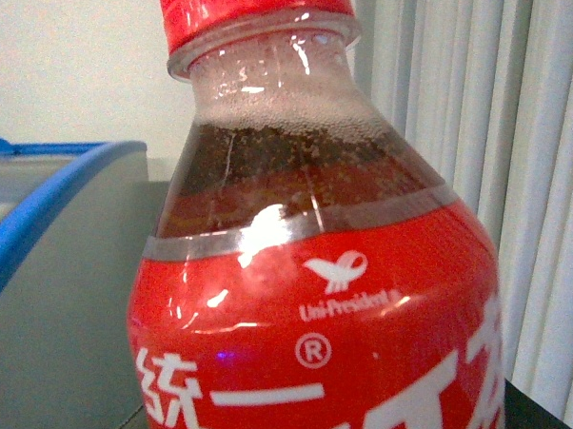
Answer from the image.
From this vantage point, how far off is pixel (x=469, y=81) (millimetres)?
Its depth is about 475 mm.
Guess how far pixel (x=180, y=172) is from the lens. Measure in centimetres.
It's 8.0 cm away.
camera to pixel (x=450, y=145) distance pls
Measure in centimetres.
The camera is 53.6 cm from pixel (x=450, y=145).
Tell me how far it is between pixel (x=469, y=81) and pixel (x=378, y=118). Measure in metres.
Approximately 0.470 m.
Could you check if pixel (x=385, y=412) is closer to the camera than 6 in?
yes
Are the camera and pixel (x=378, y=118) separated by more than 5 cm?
yes
